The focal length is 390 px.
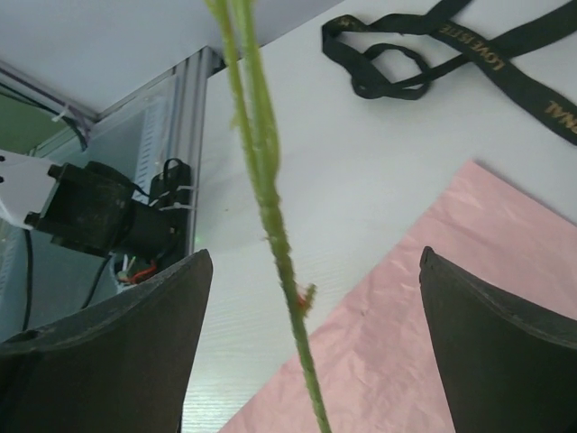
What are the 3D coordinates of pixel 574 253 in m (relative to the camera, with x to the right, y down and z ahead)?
(0.191, 0.024, 0.243)

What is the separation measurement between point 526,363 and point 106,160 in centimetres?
70.2

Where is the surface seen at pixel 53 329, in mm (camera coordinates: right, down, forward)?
(-46, 22, 80)

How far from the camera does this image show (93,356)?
7.3 centimetres

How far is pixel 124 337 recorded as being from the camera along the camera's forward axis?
85 mm

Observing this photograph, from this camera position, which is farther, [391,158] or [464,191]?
[391,158]

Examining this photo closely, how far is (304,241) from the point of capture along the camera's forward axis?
37.7cm

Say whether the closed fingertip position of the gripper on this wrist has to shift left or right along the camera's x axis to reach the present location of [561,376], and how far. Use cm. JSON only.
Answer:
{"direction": "right", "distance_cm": 3.4}

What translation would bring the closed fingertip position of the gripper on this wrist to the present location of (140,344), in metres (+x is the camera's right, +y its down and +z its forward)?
(-0.044, 0.012, -0.057)

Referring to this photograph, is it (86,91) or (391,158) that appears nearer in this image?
(391,158)

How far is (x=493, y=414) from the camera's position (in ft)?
0.28

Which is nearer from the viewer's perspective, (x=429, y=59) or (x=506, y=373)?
(x=506, y=373)

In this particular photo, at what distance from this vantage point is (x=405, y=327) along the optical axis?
292mm

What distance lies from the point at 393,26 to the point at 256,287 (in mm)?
304

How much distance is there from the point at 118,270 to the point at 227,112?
0.26 m

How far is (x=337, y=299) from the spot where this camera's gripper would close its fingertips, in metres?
0.20

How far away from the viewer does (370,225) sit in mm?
341

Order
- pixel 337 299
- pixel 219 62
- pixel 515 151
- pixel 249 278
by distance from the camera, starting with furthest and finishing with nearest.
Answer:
pixel 219 62 → pixel 249 278 → pixel 337 299 → pixel 515 151

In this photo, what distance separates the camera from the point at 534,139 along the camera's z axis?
0.28 m

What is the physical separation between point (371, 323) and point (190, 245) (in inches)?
9.81

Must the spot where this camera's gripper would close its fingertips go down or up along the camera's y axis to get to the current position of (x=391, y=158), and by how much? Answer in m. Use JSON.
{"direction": "up", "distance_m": 0.070}

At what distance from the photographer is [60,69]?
651mm

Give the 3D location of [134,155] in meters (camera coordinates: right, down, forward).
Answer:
(-0.236, -0.094, 0.621)

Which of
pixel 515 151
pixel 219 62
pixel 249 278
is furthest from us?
pixel 219 62

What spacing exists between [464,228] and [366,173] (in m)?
0.11

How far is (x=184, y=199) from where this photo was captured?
19.49 inches

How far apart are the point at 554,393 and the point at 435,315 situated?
63 millimetres
